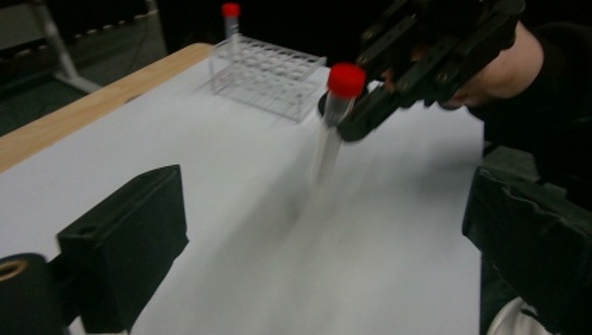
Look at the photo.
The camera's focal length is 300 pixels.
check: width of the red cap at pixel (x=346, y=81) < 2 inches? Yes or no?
Yes.
